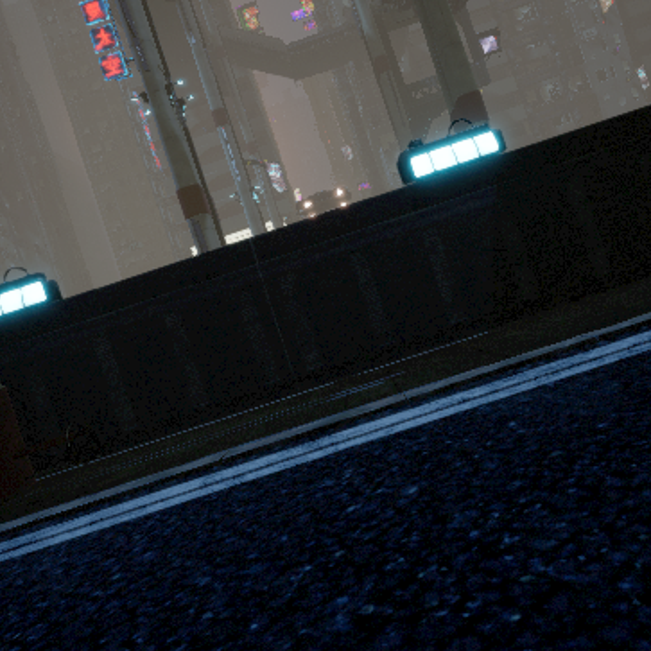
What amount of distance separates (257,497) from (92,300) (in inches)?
220

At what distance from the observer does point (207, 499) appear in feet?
8.96

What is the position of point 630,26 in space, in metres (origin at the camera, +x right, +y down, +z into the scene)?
(33.42, -32.75, 61.05)

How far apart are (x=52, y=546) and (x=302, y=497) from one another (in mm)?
1468

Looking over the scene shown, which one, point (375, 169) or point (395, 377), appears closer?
point (395, 377)

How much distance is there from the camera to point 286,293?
22.8 ft

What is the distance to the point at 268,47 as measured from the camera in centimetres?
5383

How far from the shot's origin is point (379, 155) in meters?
60.4

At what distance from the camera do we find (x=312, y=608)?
4.11 ft

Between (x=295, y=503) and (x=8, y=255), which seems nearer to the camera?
(x=295, y=503)

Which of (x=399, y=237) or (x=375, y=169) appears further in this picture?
(x=375, y=169)

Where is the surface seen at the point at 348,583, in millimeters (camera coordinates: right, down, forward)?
(56, 591, 1313)

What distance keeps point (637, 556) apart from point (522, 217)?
629 centimetres

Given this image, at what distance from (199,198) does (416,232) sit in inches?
598

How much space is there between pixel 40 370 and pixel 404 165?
509cm

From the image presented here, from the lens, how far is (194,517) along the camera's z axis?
8.07ft

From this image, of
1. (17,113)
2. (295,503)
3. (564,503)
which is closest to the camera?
(564,503)

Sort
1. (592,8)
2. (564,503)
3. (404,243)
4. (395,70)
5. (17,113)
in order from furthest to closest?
(17,113), (592,8), (395,70), (404,243), (564,503)

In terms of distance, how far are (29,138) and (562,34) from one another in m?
62.3

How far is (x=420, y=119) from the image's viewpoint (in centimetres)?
3646

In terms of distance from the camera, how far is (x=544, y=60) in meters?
60.7

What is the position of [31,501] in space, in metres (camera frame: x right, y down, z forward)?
(-2.50, 1.50, 5.05)

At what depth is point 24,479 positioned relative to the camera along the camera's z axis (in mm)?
6276
